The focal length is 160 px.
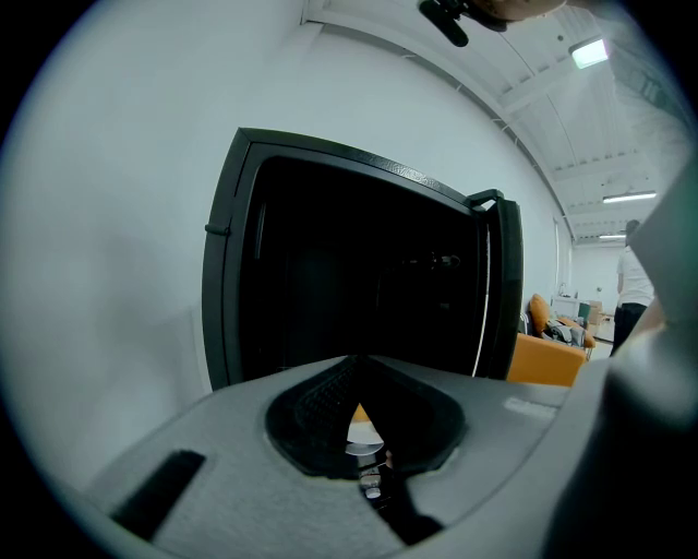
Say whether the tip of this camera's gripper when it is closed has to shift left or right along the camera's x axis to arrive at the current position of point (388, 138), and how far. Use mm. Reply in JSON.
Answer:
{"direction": "right", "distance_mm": 164}

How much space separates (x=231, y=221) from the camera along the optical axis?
11.6cm

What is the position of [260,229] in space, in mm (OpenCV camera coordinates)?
(-95, -50, 156)

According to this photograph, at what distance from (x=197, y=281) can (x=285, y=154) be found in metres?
0.51

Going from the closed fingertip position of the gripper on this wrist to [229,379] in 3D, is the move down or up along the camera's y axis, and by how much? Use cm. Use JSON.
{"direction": "down", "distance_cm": 4.0}

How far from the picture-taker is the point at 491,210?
0.22 m

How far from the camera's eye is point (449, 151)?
0.72 m

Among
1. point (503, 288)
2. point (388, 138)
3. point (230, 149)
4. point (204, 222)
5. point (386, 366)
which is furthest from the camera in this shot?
point (388, 138)

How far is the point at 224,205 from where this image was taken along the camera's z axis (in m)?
0.11

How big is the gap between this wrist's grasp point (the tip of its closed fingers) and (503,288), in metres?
0.24

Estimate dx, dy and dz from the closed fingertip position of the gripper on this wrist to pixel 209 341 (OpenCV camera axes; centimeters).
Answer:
(-12.9, 0.1, 0.1)

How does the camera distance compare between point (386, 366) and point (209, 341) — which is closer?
point (386, 366)

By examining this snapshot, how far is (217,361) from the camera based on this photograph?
11.3 centimetres

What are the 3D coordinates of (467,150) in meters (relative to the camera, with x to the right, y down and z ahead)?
(0.749, -0.821, 0.768)

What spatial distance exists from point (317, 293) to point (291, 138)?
0.37 meters

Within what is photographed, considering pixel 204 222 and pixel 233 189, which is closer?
pixel 233 189

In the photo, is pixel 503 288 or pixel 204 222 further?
pixel 204 222

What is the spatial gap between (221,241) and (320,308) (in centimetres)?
35.9

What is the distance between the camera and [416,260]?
0.30 m

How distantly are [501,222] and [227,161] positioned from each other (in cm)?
35.6

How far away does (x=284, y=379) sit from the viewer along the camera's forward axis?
2.90 inches

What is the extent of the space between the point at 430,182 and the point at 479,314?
0.22m

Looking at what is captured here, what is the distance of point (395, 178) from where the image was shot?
0.17 meters

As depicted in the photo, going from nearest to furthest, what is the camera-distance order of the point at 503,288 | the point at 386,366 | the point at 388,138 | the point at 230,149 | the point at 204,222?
the point at 386,366 → the point at 230,149 → the point at 503,288 → the point at 204,222 → the point at 388,138

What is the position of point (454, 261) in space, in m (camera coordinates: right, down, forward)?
(0.175, -0.027, 0.251)

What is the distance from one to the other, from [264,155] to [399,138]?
2.641ft

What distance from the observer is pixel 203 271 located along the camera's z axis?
0.359 feet
